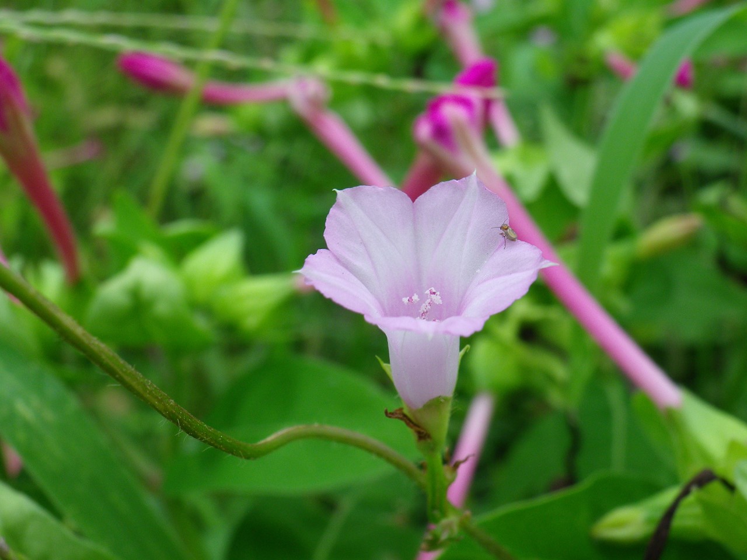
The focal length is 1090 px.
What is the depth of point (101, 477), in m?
0.092
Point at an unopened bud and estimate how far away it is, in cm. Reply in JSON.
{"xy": [650, 518], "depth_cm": 8.7}
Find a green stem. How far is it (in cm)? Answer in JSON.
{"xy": [435, 486], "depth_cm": 7.3}
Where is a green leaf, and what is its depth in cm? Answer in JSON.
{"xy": [634, 131], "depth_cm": 9.9}
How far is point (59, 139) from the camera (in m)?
0.172
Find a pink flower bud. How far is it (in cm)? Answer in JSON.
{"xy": [156, 72], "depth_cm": 13.1}
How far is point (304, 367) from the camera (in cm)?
10.9
